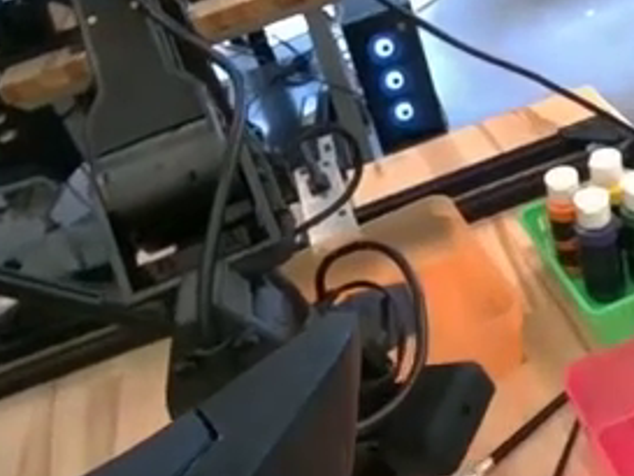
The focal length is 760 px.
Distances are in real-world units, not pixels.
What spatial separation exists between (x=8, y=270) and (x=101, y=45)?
397 millimetres

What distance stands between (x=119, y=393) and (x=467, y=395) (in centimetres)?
44.9

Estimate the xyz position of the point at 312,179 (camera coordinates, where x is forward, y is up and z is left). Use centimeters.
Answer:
(87.3, 6.6, 0.2)

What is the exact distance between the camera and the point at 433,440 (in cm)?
36.6

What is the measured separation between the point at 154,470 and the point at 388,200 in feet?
2.481

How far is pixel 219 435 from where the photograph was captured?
0.237 feet

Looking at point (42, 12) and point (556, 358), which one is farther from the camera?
point (42, 12)

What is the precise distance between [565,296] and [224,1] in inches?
50.92

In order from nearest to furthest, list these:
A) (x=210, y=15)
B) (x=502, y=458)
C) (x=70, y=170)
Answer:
(x=502, y=458) < (x=210, y=15) < (x=70, y=170)

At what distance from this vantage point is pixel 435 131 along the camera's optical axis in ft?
8.582

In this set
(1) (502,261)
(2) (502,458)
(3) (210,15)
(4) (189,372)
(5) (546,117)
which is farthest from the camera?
(3) (210,15)

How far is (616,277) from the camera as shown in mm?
582

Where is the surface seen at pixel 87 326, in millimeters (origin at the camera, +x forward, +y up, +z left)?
(816, -89, 227)

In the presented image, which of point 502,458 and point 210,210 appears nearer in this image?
point 210,210

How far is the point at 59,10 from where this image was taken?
1833 millimetres

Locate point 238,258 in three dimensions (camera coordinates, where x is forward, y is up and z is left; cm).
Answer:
(35.6, -0.9, 3.4)

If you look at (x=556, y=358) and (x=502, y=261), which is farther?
(x=502, y=261)

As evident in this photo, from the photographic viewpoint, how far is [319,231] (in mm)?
779

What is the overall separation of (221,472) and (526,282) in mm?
627

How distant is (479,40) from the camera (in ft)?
10.441

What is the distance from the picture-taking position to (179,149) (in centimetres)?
36.8

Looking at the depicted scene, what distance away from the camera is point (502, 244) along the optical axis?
0.713 metres

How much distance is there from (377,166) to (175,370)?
2.032ft
